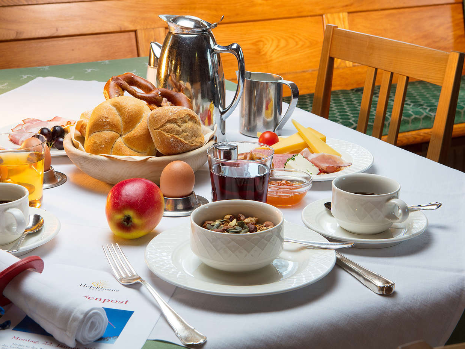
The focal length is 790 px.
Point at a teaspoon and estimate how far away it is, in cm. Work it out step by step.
Pixel: (411, 207)
Endpoints: (324, 205), (440, 207)
Size in pixels = sqrt((440 - 324)**2 + (207 - 205)**2) = 116 px
Physical size ~ 14.9 cm
Depth = focal length * physical size / size in pixels = 790 * 14.9 / 116 = 101.5 cm
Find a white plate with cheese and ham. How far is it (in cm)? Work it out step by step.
Pixel: (319, 154)
Endpoints: (257, 151), (372, 162)
Size in pixels = sqrt((372 - 257)**2 + (162 - 151)**2) = 116 px
Physical size ~ 18.1 cm
Depth = focal length * physical size / size in pixels = 790 * 18.1 / 116 = 123.3 cm
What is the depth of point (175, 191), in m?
1.087
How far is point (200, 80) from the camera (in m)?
1.300
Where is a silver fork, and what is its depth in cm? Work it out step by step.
Pixel: (167, 311)
Endpoints: (102, 246), (198, 343)
Size in pixels = sqrt((198 - 102)**2 + (343 - 246)**2) = 136 px
Physical size ~ 14.7 cm
Depth = focal length * physical size / size in pixels = 790 * 14.7 / 136 = 85.4 cm
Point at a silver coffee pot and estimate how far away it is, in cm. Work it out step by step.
Pixel: (197, 68)
Endpoints: (167, 15), (224, 138)
Size in pixels = sqrt((224 - 167)**2 + (138 - 15)**2) = 136 px
Physical size ~ 22.4 cm
Depth = focal length * physical size / size in pixels = 790 * 22.4 / 136 = 130.1 cm
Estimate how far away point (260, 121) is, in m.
1.401
